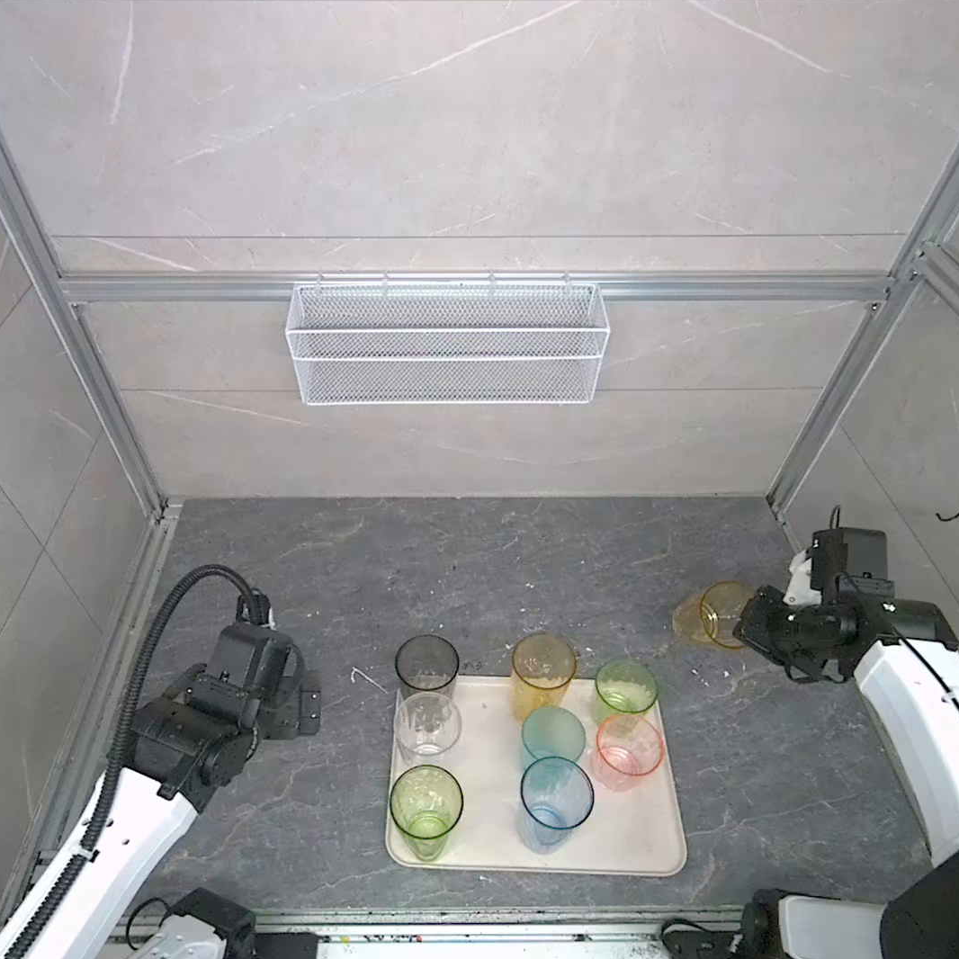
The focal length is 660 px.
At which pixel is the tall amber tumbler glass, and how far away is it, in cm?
(544, 662), 85.6 cm
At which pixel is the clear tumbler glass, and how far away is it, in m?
(427, 723), 0.869 m
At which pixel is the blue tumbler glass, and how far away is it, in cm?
(552, 803), 85.7 cm
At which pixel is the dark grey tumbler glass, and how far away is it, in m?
(422, 664), 0.858 m
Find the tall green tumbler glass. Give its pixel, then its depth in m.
(425, 811), 0.846 m
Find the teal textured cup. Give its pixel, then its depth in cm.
(549, 731), 87.8 cm
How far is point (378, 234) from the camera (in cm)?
89.8
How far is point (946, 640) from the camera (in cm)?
53.8
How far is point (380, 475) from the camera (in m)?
1.24
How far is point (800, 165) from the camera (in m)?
0.84
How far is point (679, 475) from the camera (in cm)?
123.6
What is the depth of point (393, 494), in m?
1.26
